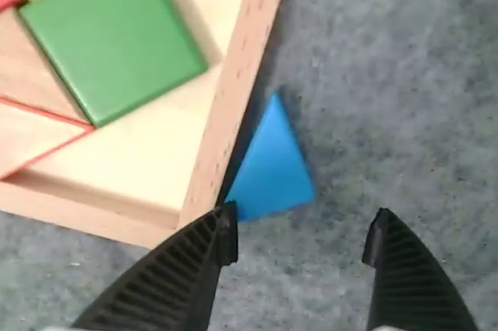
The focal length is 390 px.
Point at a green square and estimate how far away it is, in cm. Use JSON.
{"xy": [110, 28], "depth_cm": 10.1}
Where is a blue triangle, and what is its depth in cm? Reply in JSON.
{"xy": [273, 183], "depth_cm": 11.8}
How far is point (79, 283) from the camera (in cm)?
13.4
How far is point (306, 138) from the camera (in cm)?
12.2
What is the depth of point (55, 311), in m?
0.137
